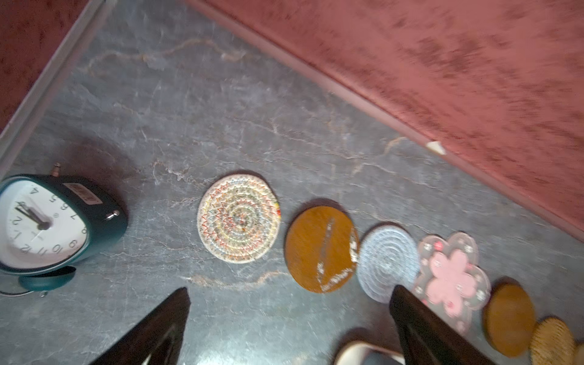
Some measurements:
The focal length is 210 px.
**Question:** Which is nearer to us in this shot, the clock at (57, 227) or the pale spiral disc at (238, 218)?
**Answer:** The clock sits closer.

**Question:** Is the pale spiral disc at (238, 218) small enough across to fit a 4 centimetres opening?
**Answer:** No.

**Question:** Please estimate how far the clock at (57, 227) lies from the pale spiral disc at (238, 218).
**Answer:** Roughly 0.165 metres.

